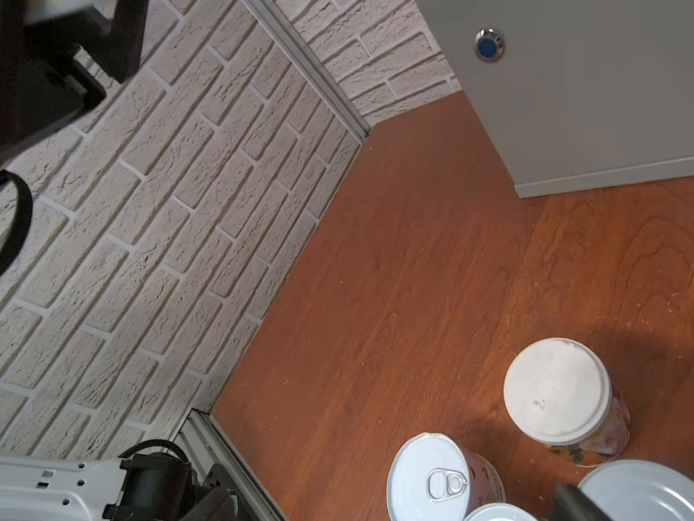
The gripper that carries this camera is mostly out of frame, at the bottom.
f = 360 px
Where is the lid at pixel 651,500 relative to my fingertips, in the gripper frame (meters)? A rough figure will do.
0.14 right / 0.08 down / 0.06 forward
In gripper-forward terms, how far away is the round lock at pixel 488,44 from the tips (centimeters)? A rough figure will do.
29
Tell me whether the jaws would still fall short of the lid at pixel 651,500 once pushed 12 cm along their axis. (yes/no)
no
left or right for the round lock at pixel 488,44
right
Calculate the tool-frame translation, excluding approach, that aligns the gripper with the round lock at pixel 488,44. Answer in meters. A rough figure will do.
0.09 right / 0.13 up
